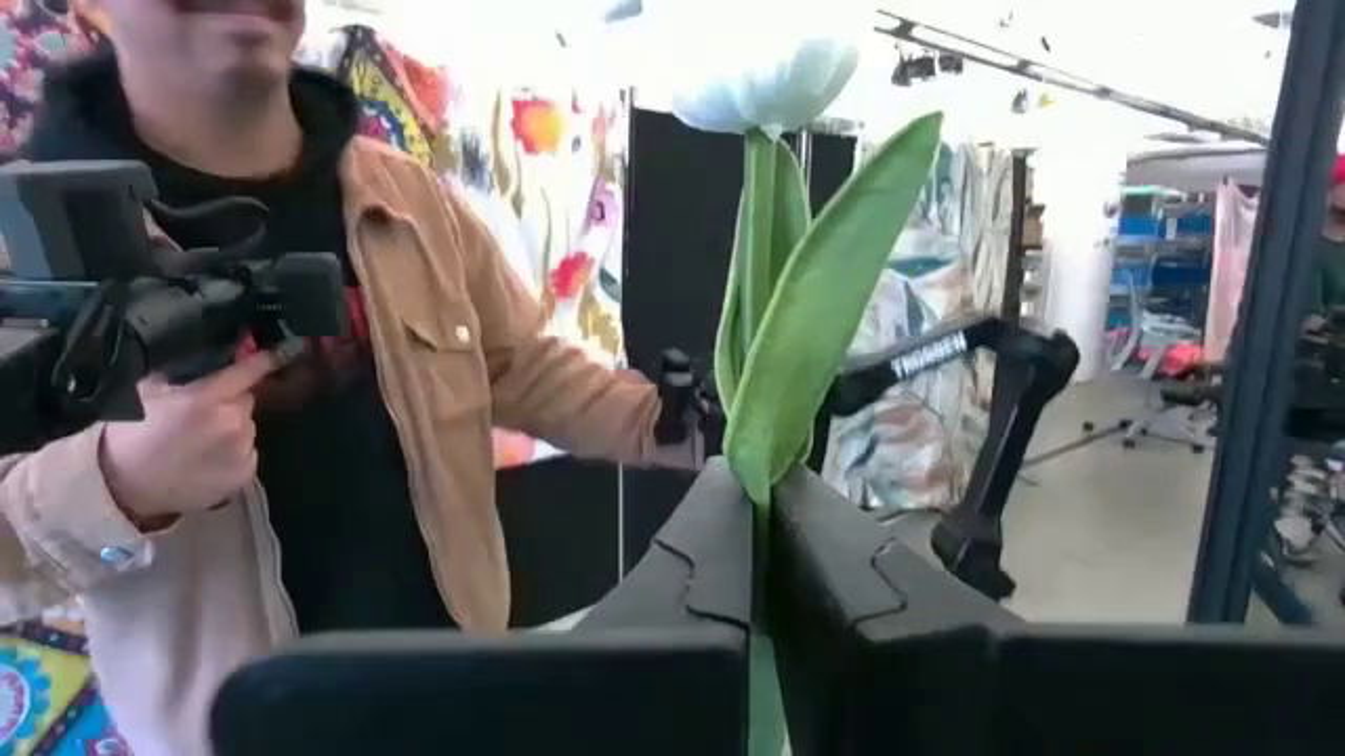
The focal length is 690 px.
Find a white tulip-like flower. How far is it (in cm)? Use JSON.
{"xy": [768, 53], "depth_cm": 9.6}
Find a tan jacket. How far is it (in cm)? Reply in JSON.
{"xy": [423, 259], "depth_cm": 62.4}
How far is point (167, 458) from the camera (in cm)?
41.6
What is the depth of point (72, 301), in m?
0.323
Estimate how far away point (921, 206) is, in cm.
300.5
